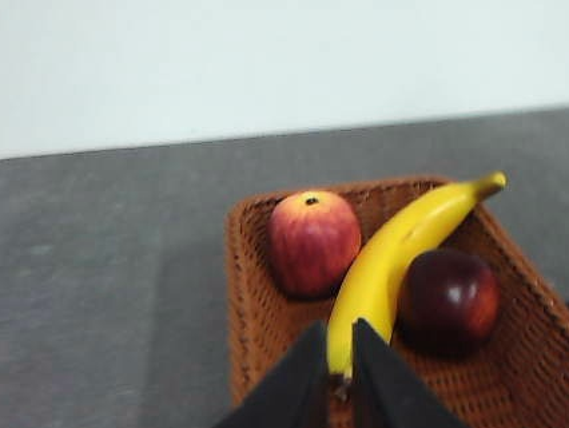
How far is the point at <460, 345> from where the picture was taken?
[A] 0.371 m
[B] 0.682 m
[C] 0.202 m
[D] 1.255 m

A

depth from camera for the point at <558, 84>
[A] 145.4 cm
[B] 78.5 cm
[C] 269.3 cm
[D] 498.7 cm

B

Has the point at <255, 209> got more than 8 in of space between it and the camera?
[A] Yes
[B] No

A

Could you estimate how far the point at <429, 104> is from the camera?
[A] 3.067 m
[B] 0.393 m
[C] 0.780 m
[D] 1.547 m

C

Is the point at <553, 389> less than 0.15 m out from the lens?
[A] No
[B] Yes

A

